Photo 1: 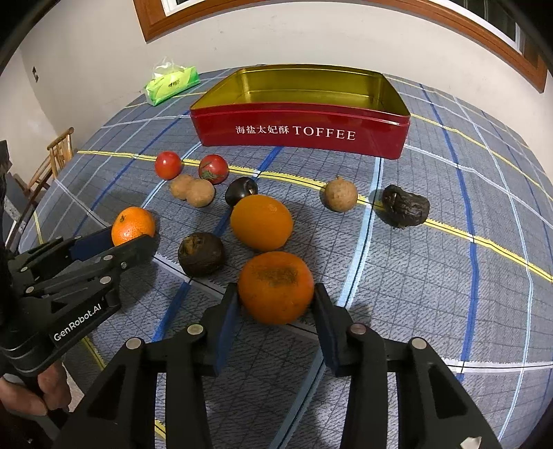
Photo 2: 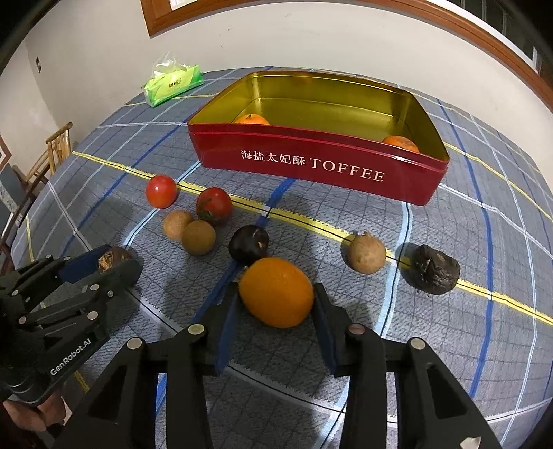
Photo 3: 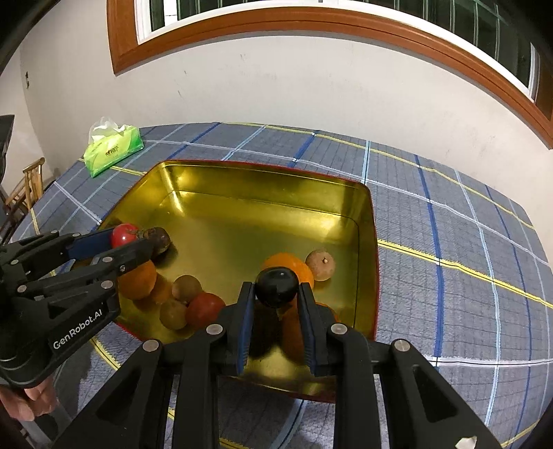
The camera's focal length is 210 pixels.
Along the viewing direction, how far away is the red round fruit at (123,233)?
roughly 0.132 m

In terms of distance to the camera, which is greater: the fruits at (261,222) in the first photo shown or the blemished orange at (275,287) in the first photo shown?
the fruits

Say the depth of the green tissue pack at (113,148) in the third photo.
roughly 0.311 m

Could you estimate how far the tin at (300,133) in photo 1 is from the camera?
roughly 0.187 m

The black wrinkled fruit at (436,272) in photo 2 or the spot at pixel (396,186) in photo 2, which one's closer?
the black wrinkled fruit at (436,272) in photo 2

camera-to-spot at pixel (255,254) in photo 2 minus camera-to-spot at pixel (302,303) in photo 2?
roughly 0.027 m

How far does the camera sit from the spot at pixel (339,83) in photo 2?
roughly 0.231 m

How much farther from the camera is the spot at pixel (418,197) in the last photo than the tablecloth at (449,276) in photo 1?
0.135 m

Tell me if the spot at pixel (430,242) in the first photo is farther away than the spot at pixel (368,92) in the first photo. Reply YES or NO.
NO

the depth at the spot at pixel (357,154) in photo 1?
roughly 0.190 m

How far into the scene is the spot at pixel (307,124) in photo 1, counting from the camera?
roughly 0.177 m

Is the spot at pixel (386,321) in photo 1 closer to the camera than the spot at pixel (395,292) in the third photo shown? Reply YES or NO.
YES

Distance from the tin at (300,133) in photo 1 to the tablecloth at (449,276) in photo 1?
roughly 0.180 m

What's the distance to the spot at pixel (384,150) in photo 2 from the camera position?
roughly 0.130 m

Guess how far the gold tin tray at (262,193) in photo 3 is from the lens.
roughly 0.226 m

